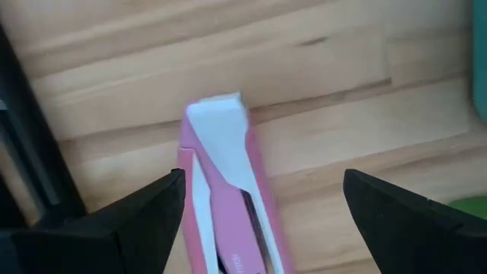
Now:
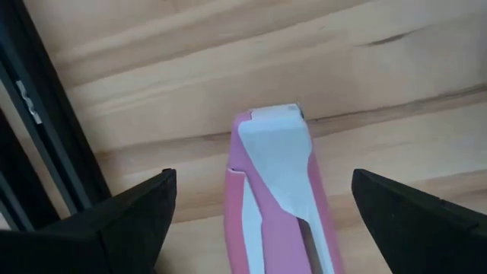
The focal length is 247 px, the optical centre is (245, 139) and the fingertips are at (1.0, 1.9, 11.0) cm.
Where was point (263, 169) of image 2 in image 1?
[210, 147]
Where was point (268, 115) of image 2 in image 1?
[213, 99]
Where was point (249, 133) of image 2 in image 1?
[196, 115]
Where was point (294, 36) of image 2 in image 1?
[237, 37]
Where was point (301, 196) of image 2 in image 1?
[242, 169]
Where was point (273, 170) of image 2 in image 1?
[217, 146]
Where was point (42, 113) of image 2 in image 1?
[6, 102]
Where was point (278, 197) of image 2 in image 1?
[223, 172]
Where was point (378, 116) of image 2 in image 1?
[309, 104]
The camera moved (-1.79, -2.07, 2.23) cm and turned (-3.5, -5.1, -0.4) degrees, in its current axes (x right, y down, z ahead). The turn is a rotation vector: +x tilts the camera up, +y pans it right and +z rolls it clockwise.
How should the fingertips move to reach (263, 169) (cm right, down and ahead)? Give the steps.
Same point in image 1: (210, 147)
Lens distortion: small
Without the rotation = (210, 147) rotated by (3.5, 5.1, 0.4) degrees = (232, 132)
Parallax in y = 132 − 169 = -37 px
Pixels from centre = 132 − 139 = -7 px
Depth = (focal length × move down − pixels from centre × move ahead) ÷ parallax = (247 × (-2.07) − (-7) × 2.23) ÷ (-37) = (-511.29 − (-15.61)) ÷ (-37) = -495.68 ÷ (-37) = 13.4 cm
Right of the camera = (x − centre x) × depth ÷ focal length = (263 − 245) × 13.4 ÷ 247 = 1.0 cm
Down from the camera = (y − centre y) × depth ÷ focal length = (169 − 139) × 13.4 ÷ 247 = 1.6 cm
From the fingertips = (right, down, depth) − fingertips = (1.0, 1.6, 13.4) − (1.0, 1.9, 11.0) = (0.0, -0.3, 2.4) cm
Would closing now pinch that exact spot? no
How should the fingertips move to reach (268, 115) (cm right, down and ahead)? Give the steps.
Same point in image 1: (213, 99)
Lens distortion: small
Without the rotation = (213, 99) rotated by (3.5, 5.1, 0.4) degrees = (235, 84)
Parallax in x = 235 − 268 = -33 px
Pixels from centre = 235 − 245 = -10 px
Depth = (focal length × move right − pixels from centre × move ahead) ÷ parallax = (247 × (-1.79) − (-10) × 2.23) ÷ (-33) = (-442.13 − (-22.3)) ÷ (-33) = -419.83 ÷ (-33) = 12.7 cm
Right of the camera = (x − centre x) × depth ÷ focal length = (268 − 245) × 12.7 ÷ 247 = 1.2 cm
Down from the camera = (y − centre y) × depth ÷ focal length = (115 − 139) × 12.7 ÷ 247 = -1.2 cm
From the fingertips = (right, down, depth) − fingertips = (1.2, -1.2, 12.7) − (1.0, 1.9, 11.0) = (0.2, -3.1, 1.7) cm
Would closing now pinch that exact spot? no
